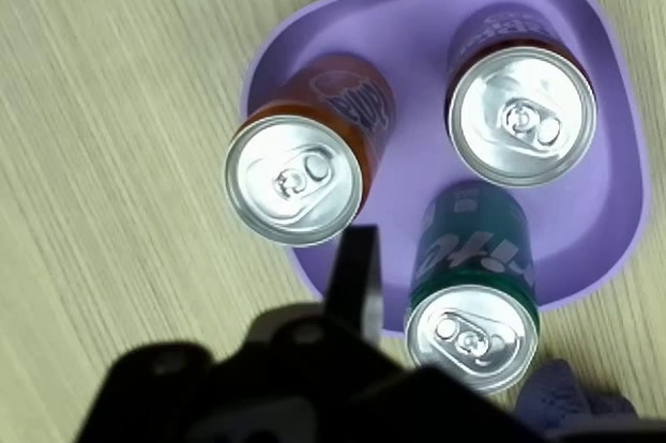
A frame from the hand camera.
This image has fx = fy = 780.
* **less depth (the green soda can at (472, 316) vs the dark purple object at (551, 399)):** The green soda can
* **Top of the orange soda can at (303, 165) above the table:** 11 centimetres
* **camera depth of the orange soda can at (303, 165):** 30 centimetres
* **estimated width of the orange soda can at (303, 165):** 5 centimetres
